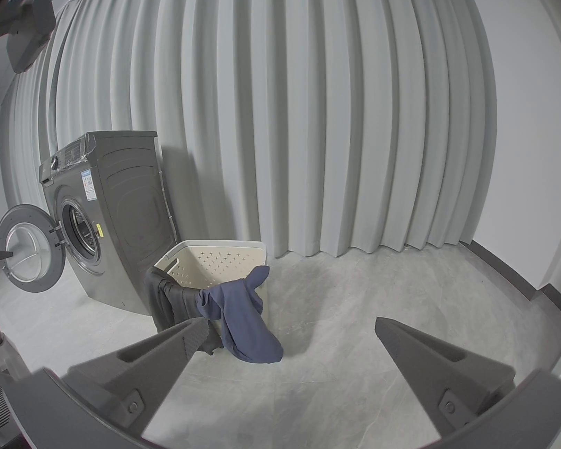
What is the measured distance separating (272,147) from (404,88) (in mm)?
858

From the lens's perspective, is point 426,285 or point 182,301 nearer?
point 182,301

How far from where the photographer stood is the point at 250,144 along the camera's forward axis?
957 millimetres

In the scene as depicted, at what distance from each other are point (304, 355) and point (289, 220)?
774 millimetres

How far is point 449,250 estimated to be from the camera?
112.1cm

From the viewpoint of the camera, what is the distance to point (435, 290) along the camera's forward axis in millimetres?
784

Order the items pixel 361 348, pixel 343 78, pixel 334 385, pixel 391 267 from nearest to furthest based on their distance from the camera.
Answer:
pixel 334 385 → pixel 361 348 → pixel 343 78 → pixel 391 267

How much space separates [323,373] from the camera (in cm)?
50.7

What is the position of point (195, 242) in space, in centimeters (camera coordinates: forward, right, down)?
(71.9, -35.8, 7.4)

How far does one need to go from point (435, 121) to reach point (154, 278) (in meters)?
1.545

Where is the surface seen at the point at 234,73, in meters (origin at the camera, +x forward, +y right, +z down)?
(0.748, -0.240, -0.772)

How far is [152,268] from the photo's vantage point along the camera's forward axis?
0.523 m

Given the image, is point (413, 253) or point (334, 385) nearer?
point (334, 385)

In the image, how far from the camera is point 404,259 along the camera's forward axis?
109.3 centimetres

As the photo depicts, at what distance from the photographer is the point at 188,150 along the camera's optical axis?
99.5 centimetres

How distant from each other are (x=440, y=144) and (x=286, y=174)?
0.977 m

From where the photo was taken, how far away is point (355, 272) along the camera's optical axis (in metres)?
1.026

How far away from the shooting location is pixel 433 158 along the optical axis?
0.867 m

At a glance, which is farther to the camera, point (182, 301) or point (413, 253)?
point (413, 253)

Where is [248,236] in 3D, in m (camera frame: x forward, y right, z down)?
(1.142, -0.203, 0.078)

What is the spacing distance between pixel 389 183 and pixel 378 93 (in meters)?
0.531

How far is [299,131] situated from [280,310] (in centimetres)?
92.2

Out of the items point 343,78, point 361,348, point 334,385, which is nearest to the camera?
point 334,385
